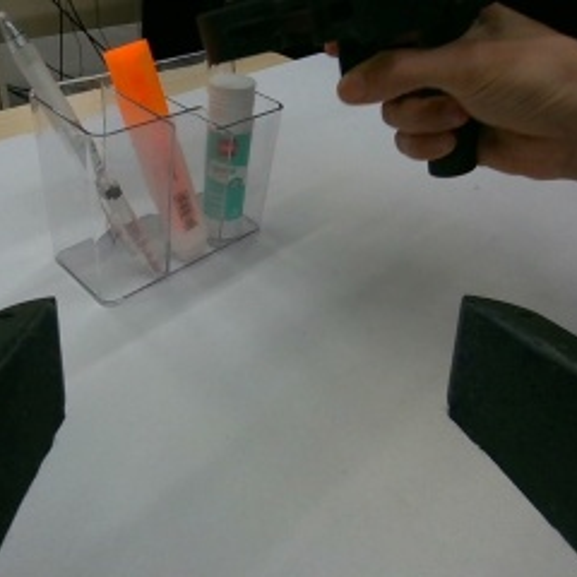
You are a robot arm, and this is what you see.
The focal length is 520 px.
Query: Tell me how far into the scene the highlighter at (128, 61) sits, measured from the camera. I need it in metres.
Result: 0.264 m
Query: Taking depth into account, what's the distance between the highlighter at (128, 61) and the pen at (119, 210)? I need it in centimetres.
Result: 7.9 cm
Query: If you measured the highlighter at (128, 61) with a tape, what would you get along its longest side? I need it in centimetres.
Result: 11.8 cm
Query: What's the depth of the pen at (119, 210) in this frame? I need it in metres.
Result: 0.251 m
